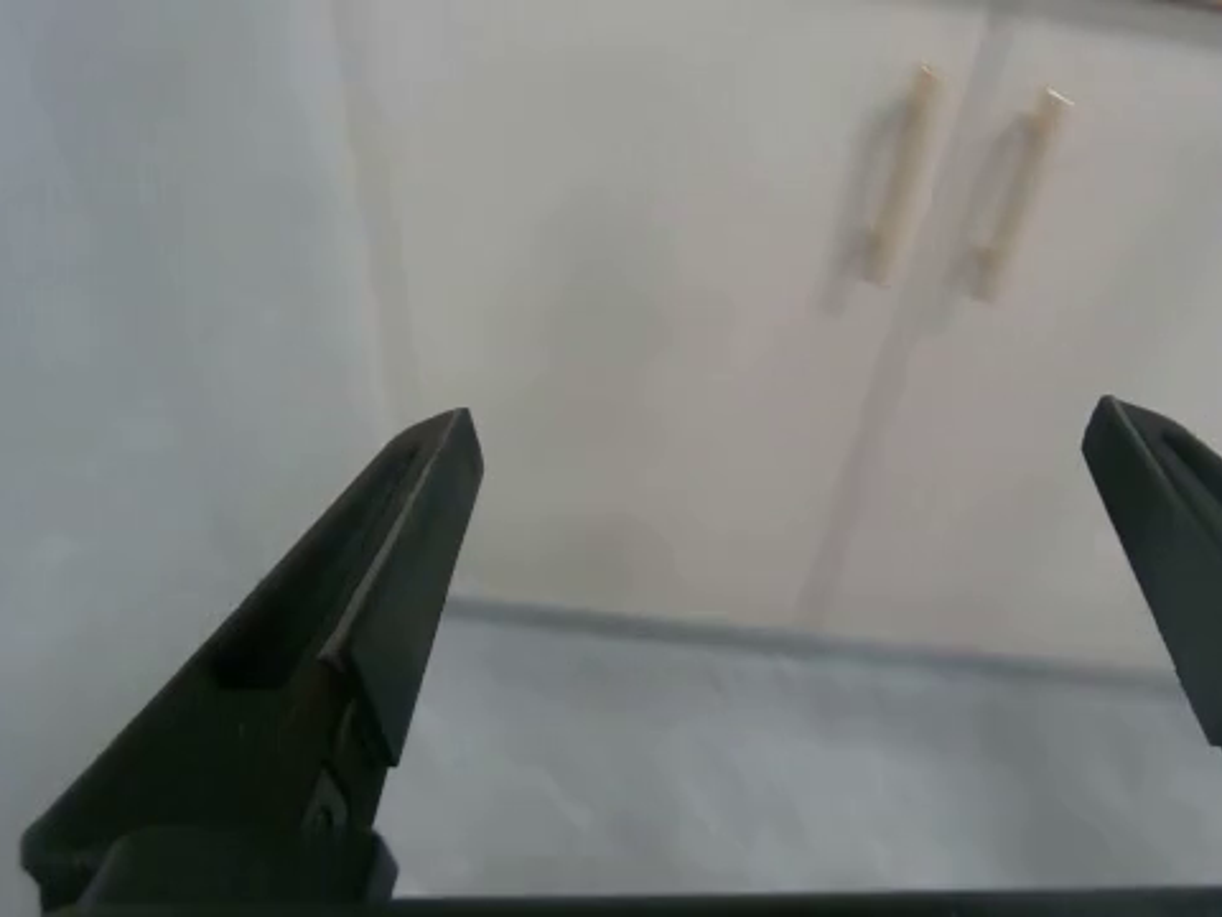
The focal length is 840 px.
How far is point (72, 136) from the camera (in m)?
0.34
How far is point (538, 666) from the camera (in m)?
0.92
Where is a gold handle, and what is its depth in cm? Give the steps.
Location: (927, 85)
Edges: (873, 280), (933, 69)
Apparent span = √((933 − 873)² + (280 − 69)²) = 219 px
Physical span ≈ 14.1 cm
Depth = focal length × physical span ÷ apparent span = 840 × 14.1 ÷ 219 = 54.1 cm
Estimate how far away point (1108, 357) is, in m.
0.66
